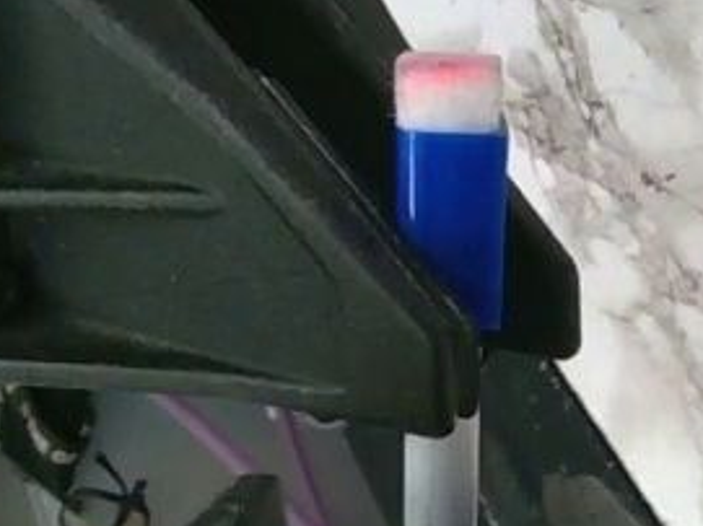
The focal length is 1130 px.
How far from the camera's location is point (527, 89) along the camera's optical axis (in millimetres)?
393

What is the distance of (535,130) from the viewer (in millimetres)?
389

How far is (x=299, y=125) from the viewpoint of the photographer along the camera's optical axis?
131 mm

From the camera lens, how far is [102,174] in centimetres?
14.5

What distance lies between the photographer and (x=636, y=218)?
34.7 centimetres

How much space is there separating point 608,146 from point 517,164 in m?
0.048

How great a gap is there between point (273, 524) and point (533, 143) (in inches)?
11.10

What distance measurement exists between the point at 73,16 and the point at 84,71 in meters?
0.011

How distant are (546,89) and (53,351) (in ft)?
0.874

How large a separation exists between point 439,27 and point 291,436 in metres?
0.214

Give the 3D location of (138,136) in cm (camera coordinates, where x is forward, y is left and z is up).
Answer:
(13.8, 2.5, 1.5)

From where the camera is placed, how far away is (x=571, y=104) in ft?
1.222

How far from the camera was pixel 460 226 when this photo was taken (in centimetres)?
12.2

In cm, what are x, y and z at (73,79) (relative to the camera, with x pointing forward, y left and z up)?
(14.2, 3.3, 2.2)

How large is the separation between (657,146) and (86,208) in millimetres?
231

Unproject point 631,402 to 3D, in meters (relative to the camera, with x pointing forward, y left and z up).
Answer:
(0.350, -0.090, -0.045)

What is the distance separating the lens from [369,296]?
122 millimetres

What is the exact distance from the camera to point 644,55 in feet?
1.126
